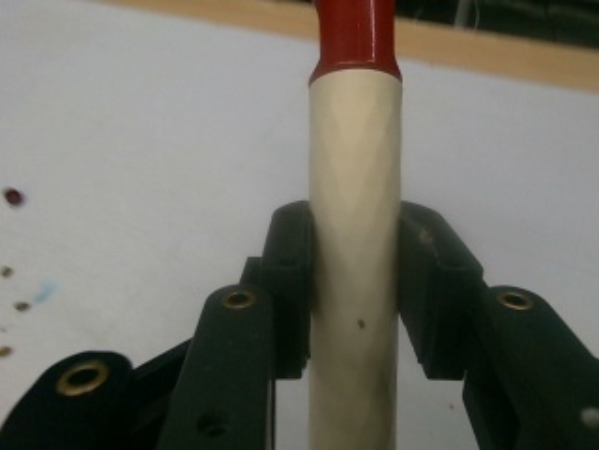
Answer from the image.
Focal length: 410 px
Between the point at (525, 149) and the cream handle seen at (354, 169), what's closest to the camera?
The closer one is the cream handle seen at (354, 169).
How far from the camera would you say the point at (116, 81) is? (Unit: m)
About 0.333 meters.
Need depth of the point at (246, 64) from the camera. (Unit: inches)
Maybe 13.0 inches.
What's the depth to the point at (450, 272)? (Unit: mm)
The point at (450, 272) sits about 73 millimeters away.
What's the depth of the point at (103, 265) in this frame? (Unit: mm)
About 221 millimeters.
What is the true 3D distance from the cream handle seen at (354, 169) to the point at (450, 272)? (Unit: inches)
Approximately 1.2 inches.
